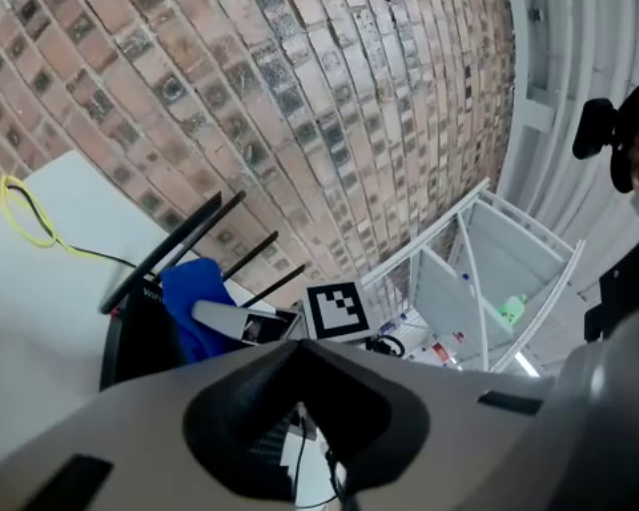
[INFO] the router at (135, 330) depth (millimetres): 172
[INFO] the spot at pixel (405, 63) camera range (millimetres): 389
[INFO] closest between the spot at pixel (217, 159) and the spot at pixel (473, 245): spot at pixel (217, 159)
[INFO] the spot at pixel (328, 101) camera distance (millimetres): 387
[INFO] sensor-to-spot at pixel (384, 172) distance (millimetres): 607
